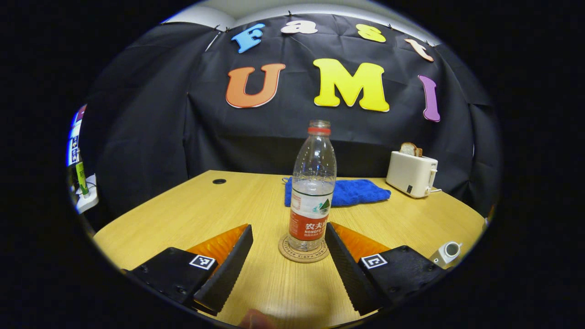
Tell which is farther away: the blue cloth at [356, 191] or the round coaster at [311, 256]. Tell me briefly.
The blue cloth.
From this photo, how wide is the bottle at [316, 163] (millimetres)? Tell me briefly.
52 millimetres or so.
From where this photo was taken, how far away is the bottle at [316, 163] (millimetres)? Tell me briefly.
Maybe 161 millimetres.
